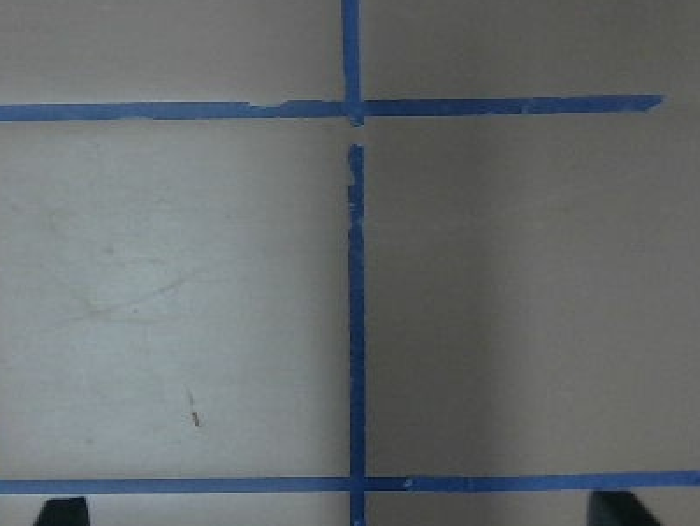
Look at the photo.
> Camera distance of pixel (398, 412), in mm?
Roughly 530 mm from the viewpoint.
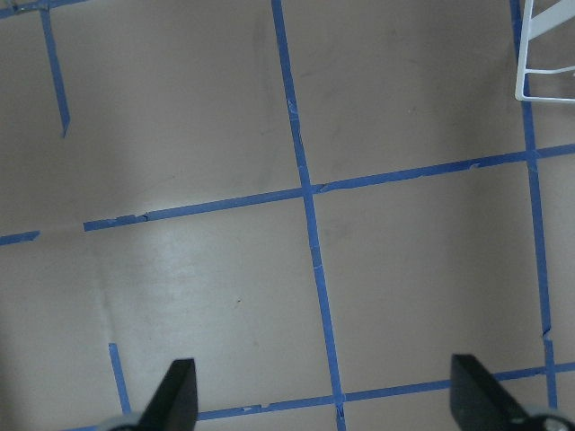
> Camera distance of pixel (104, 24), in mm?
Roughly 437 mm from the viewpoint.
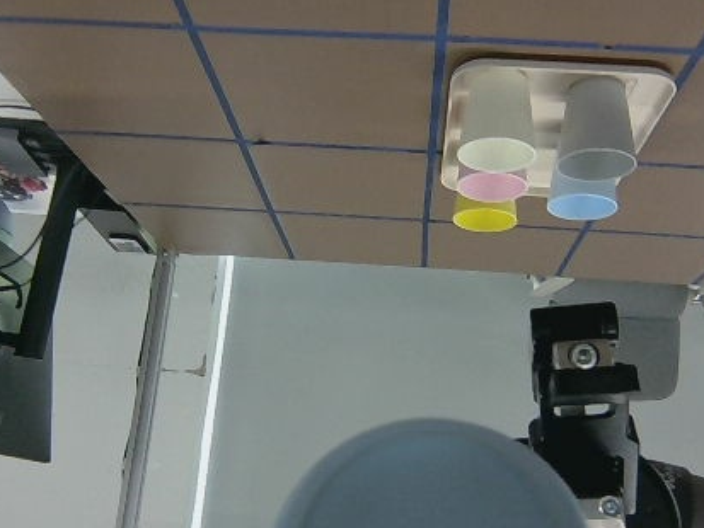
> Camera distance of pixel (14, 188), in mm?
Roughly 1364 mm from the viewpoint.
